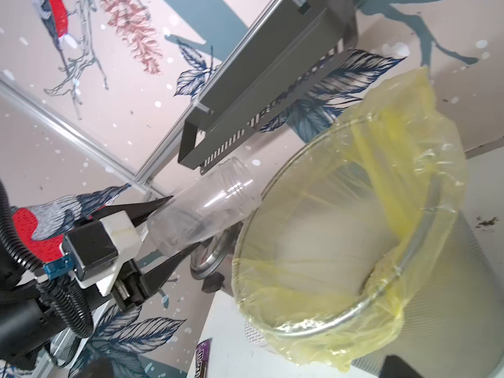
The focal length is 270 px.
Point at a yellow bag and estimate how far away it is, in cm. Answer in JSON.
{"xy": [343, 235], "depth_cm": 46.4}
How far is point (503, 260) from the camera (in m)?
0.385
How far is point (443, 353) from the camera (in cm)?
28.7
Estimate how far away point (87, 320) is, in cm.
25.0
